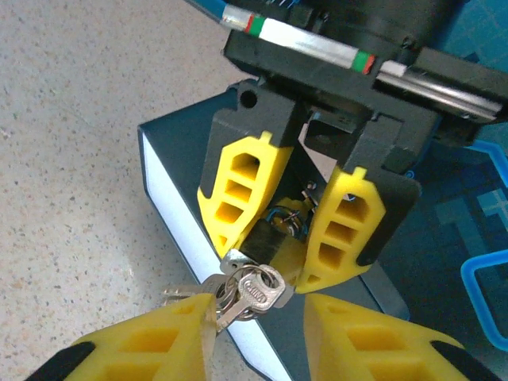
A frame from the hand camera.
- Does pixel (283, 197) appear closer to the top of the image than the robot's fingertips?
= yes
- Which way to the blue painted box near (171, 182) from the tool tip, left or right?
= left
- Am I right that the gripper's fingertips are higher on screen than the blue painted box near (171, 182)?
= no
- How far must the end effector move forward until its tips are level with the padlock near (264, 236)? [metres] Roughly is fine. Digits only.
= 0.04
